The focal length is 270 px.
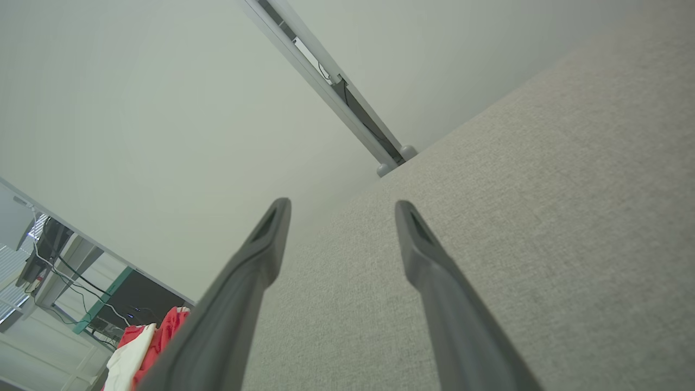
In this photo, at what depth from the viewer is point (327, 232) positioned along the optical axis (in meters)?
0.42

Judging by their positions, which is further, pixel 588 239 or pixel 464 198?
pixel 464 198

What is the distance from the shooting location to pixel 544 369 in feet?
0.45

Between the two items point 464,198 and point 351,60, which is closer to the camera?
point 464,198

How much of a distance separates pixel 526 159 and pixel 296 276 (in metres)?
0.31

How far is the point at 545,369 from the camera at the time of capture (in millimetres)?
138

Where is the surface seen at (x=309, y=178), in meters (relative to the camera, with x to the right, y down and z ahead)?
(-0.118, -0.113, 0.818)

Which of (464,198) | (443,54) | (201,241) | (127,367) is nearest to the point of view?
(464,198)

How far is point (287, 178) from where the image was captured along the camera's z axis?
2.700 ft

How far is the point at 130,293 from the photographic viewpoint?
1980mm

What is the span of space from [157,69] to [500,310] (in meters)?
0.88

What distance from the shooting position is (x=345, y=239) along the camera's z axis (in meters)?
0.37

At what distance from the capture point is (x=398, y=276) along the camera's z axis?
0.25 metres

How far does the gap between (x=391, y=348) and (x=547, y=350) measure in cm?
10.3

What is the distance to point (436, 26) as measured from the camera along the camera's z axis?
0.59 meters

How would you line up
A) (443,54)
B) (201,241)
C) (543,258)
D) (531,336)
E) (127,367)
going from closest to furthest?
(531,336), (543,258), (127,367), (443,54), (201,241)

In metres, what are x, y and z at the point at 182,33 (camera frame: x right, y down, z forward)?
(-0.394, -0.431, 0.614)

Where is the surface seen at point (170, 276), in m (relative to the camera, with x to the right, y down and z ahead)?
(-0.773, 0.267, 1.142)

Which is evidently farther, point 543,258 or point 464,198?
point 464,198

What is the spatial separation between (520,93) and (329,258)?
325 mm

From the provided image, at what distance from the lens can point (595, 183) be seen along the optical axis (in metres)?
0.18

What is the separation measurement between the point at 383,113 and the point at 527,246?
0.60 metres

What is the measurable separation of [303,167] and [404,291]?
0.63 meters
